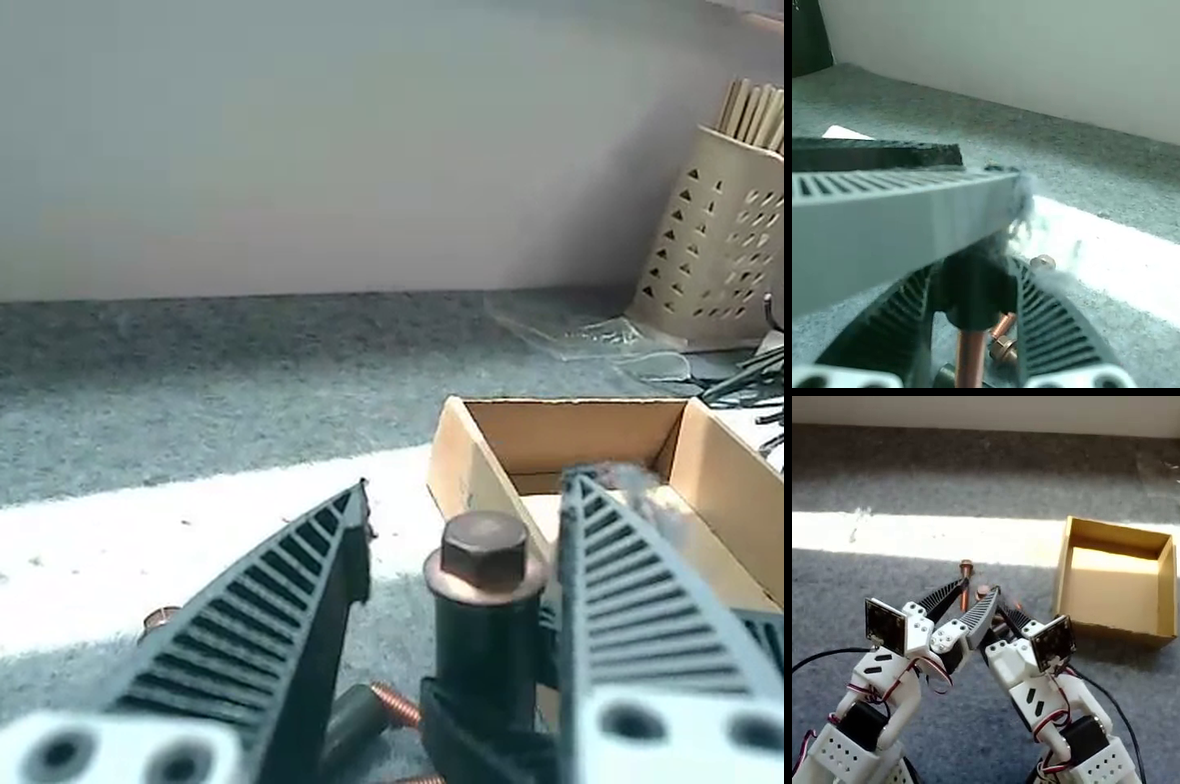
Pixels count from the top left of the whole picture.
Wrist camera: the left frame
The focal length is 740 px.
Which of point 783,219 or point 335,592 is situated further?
point 783,219

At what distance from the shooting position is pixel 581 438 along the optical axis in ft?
1.28

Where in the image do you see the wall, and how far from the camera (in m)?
(207, 131), 0.432 m

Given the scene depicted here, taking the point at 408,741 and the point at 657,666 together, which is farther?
the point at 408,741

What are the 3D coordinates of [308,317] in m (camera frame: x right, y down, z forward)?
(-0.057, -0.051, 0.501)

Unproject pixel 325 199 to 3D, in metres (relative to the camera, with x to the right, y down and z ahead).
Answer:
(-0.044, -0.128, 0.493)

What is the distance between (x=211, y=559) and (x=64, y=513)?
0.06 metres

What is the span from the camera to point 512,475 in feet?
1.28

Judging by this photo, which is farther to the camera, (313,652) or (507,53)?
(507,53)

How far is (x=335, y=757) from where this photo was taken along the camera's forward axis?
23.1 cm

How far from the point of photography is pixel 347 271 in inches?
21.03

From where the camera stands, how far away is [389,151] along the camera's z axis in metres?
0.49

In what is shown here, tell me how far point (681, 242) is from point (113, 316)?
41.9 centimetres

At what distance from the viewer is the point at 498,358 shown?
1.671 feet

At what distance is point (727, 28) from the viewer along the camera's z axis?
55.9cm

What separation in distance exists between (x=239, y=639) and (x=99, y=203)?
0.39 metres

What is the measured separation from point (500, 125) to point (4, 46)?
309 mm

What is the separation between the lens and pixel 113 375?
39.6cm
